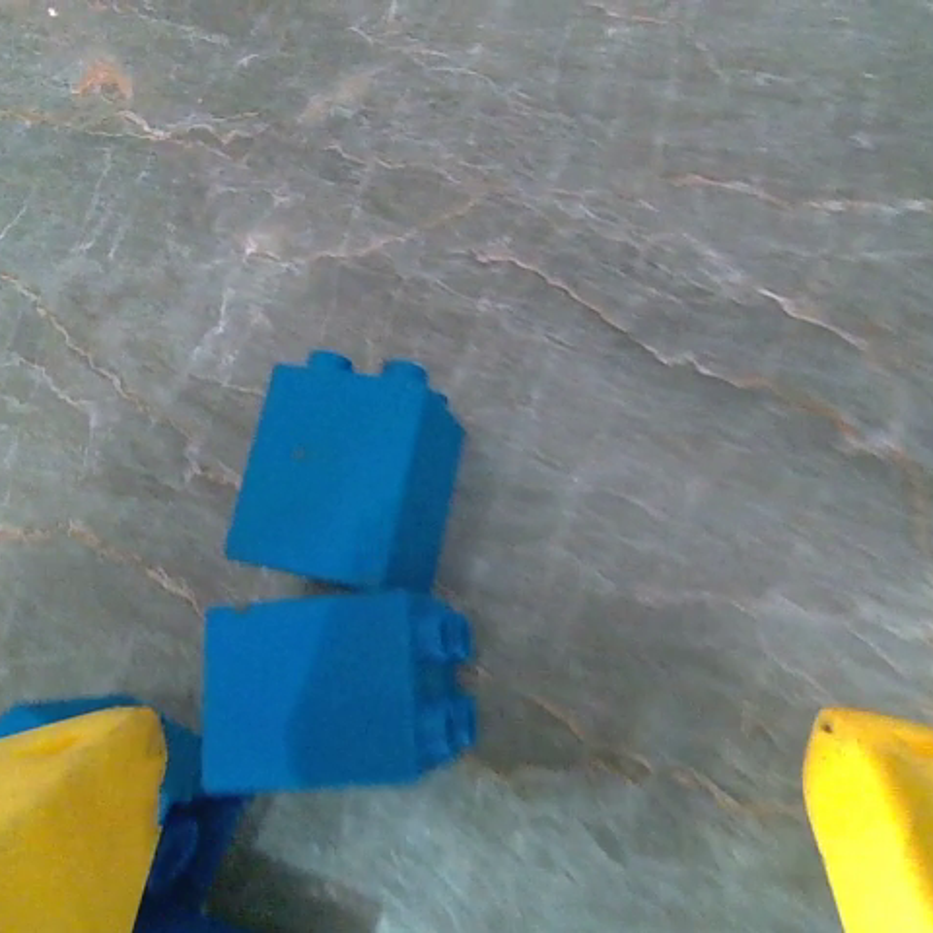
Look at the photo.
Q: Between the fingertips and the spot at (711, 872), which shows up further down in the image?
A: the spot at (711, 872)
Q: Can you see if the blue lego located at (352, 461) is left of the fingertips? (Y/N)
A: Y
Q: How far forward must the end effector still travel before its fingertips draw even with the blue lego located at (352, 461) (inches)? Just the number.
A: 2.2
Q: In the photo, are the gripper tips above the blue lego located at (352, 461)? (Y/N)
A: N
